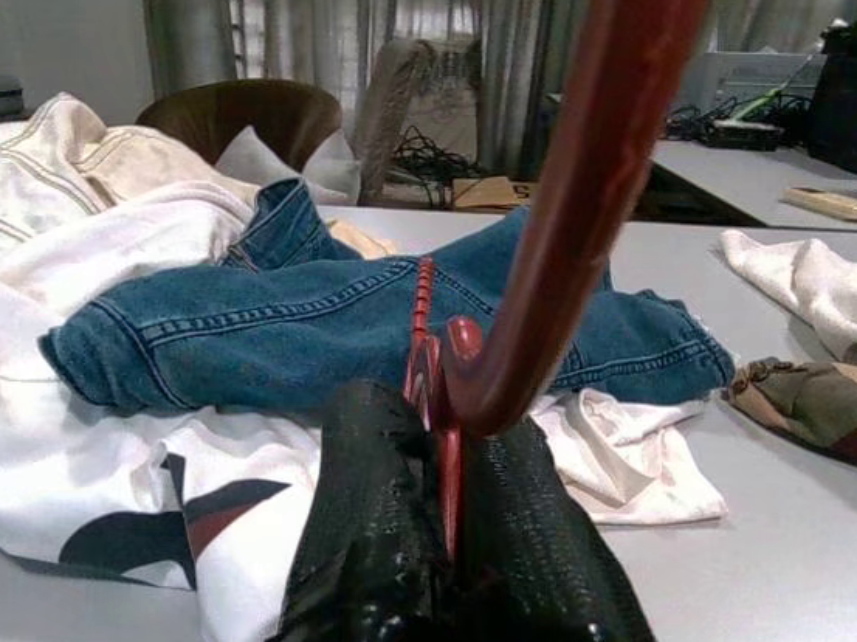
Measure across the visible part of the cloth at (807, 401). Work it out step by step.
Physical size ≈ 4.7 cm
Opposite edges: (800, 442), (815, 363)
Size in pixels = √((815 - 800)² + (442 - 363)²) = 80 px
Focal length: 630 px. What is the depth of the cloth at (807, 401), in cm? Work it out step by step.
Distance from the camera = focal length × physical size / size in pixels = 630 × 4.7 / 80 = 37.0 cm
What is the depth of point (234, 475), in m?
0.245
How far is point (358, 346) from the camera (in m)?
0.303
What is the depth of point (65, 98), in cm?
48.0
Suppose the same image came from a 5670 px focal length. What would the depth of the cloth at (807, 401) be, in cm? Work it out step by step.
Distance from the camera = focal length × physical size / size in pixels = 5670 × 4.7 / 80 = 333.1 cm
